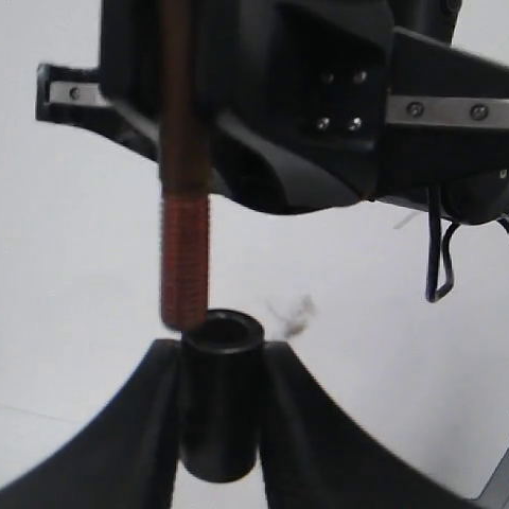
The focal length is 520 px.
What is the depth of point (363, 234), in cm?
63.3
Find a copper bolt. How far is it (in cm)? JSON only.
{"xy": [185, 266], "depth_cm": 8.9}
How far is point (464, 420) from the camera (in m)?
0.660
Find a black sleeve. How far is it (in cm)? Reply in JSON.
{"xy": [221, 407], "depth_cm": 10.3}
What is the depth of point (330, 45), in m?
0.125
